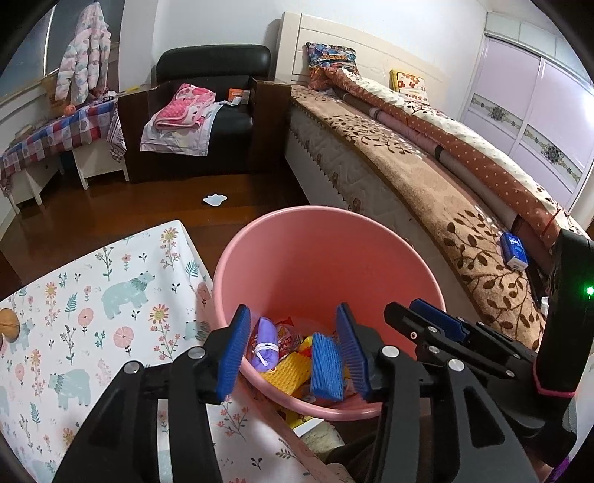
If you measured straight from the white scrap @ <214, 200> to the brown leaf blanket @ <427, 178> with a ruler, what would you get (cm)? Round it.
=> About 93 cm.
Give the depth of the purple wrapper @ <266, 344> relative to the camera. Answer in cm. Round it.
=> About 32 cm.
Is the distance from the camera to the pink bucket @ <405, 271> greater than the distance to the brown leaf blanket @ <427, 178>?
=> No.
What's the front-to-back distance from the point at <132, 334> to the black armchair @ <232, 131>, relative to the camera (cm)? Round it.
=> About 86 cm.
